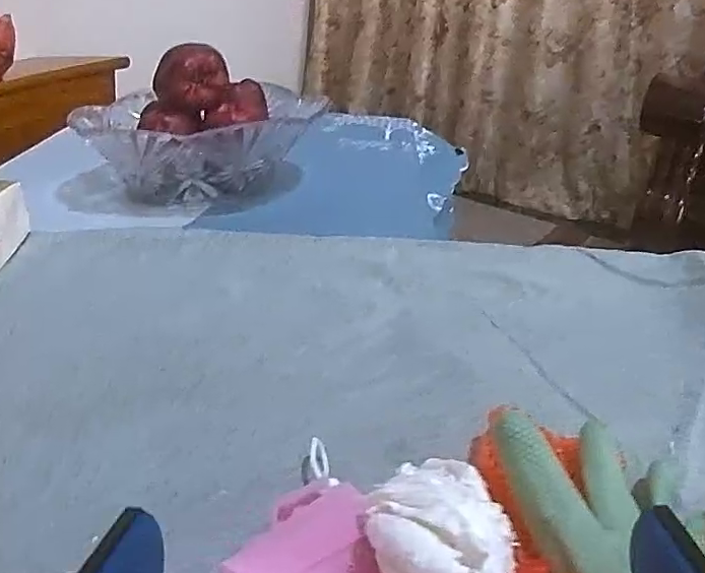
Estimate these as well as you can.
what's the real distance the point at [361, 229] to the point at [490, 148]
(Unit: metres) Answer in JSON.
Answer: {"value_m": 1.789}
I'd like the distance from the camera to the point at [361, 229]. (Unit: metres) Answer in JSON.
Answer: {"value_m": 0.559}
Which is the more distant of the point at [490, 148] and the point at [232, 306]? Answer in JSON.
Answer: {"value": "point at [490, 148]"}
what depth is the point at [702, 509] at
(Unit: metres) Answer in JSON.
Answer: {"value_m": 0.244}
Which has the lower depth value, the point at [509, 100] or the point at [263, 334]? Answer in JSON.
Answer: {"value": "point at [263, 334]"}
